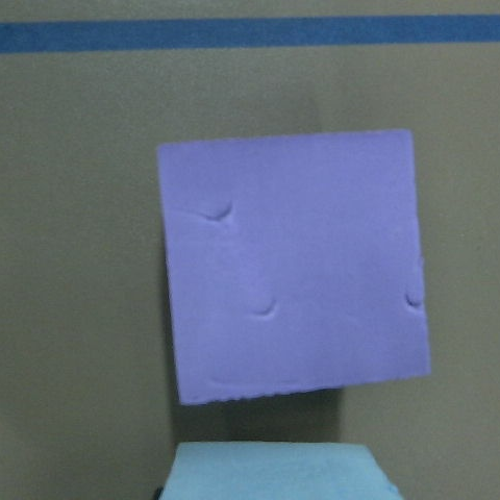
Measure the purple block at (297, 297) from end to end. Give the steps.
Actual size ≈ 5.9 cm
Endpoints: (284, 136), (305, 390)
Size in pixels = √((305 - 284)² + (390 - 136)²) = 255 px
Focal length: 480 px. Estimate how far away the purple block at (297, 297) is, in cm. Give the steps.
Depth = focal length × actual size / size in pixels = 480 × 5.9 / 255 = 11.1 cm
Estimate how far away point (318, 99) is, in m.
0.171
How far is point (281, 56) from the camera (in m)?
0.169
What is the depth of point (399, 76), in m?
0.174
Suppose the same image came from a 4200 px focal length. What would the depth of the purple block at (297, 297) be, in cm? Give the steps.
Depth = focal length × actual size / size in pixels = 4200 × 5.9 / 255 = 97.2 cm
